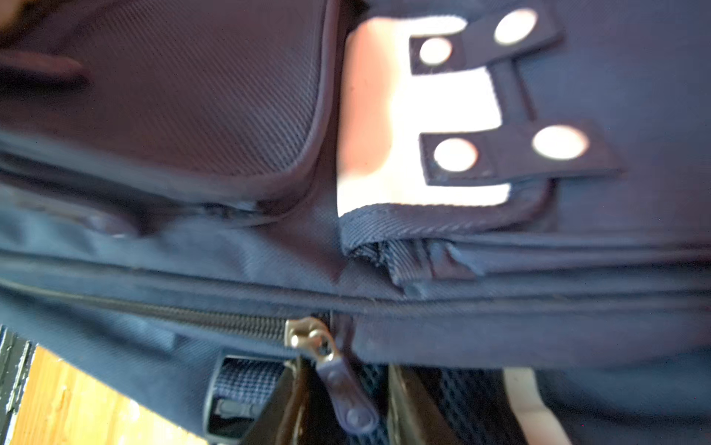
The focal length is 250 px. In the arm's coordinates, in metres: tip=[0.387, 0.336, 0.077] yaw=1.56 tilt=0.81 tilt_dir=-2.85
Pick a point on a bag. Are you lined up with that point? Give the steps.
Bag: at (428, 192)
Going straight down, the gripper lands at: (344, 356)
Error right in the picture: about 0.035 m
Error up in the picture: about 0.049 m
Picture right, in the arm's axes = (cos(yaw), sin(yaw)) = (cos(1.56), sin(1.56)) = (0.011, 1.000)
Picture up, in the arm's axes = (-sin(yaw), cos(yaw)) = (-1.000, 0.011)
Move = error right * picture right + error up * picture up = 0.035 * (0.011, 1.000) + 0.049 * (-1.000, 0.011) = (-0.049, 0.036) m
Target = tip + move = (0.387, 0.336) + (-0.049, 0.036) = (0.338, 0.372) m
Length of the move = sqrt((-0.049)^2 + 0.036^2) = 0.061 m
Lined up (within 0.02 m)? 0.061 >= 0.02, so no
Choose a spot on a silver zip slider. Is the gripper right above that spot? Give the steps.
Silver zip slider: at (307, 336)
Going straight down, the gripper lands at: (344, 356)
Error right in the picture: about -0.003 m
Error up in the picture: about 0.010 m
Picture right, in the arm's axes = (cos(yaw), sin(yaw)) = (cos(1.56), sin(1.56)) = (0.011, 1.000)
Picture up, in the arm's axes = (-sin(yaw), cos(yaw)) = (-1.000, 0.011)
Move = error right * picture right + error up * picture up = -0.003 * (0.011, 1.000) + 0.010 * (-1.000, 0.011) = (-0.010, -0.003) m
Target = tip + move = (0.387, 0.336) + (-0.010, -0.003) = (0.377, 0.333) m
Length of the move = sqrt((-0.010)^2 + (-0.003)^2) = 0.010 m
Lined up (within 0.02 m)? 0.010 < 0.02, so yes
